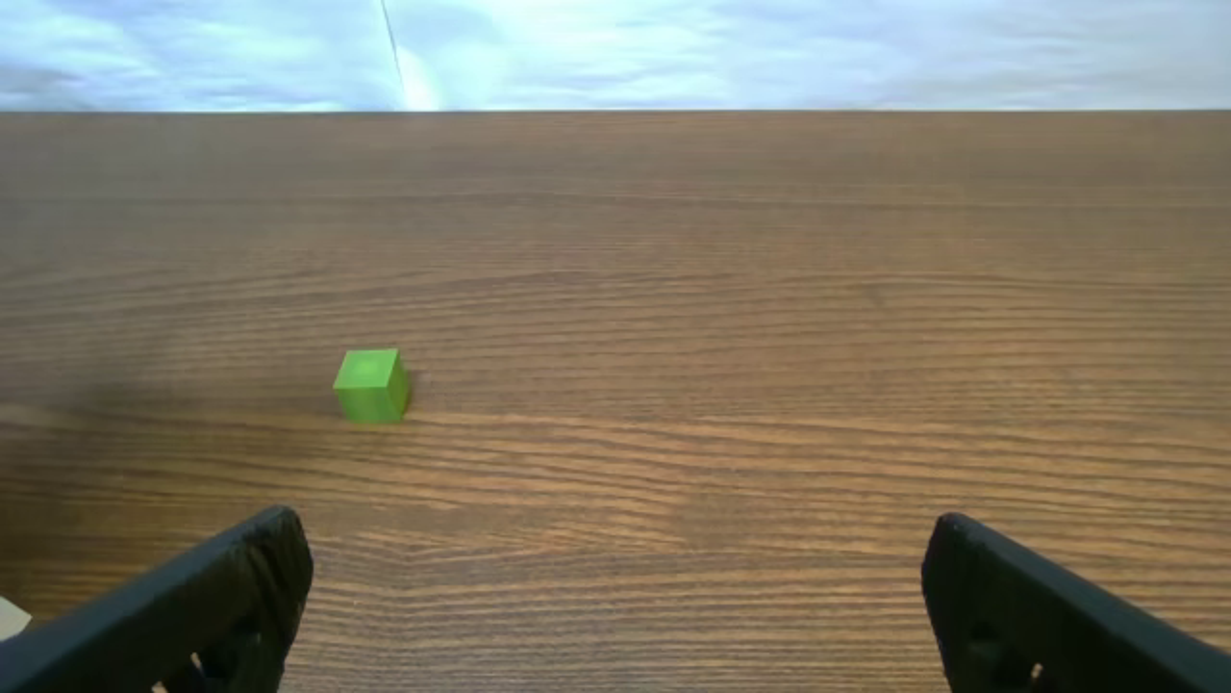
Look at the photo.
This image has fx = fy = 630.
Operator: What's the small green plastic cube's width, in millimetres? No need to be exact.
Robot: 35 millimetres
